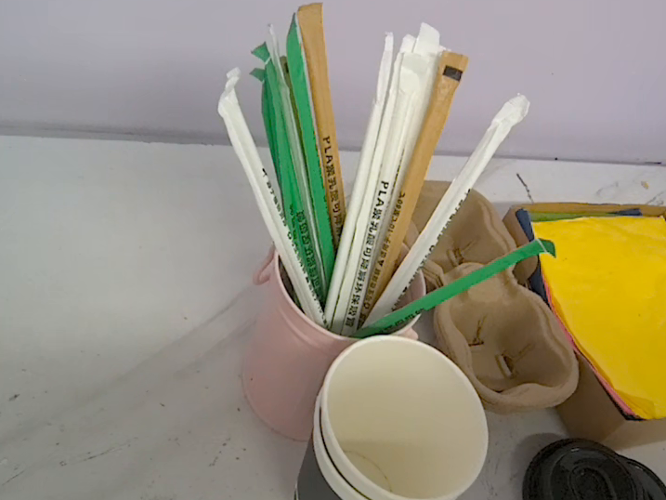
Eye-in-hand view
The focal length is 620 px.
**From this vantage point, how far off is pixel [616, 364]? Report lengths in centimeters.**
47.5 cm

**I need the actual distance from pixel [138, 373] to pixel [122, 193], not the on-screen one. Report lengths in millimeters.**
157 mm

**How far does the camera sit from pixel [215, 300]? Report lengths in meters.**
0.475 m

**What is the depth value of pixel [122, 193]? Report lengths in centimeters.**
51.7 cm

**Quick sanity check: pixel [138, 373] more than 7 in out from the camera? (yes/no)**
yes

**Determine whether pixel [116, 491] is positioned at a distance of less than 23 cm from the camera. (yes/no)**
no

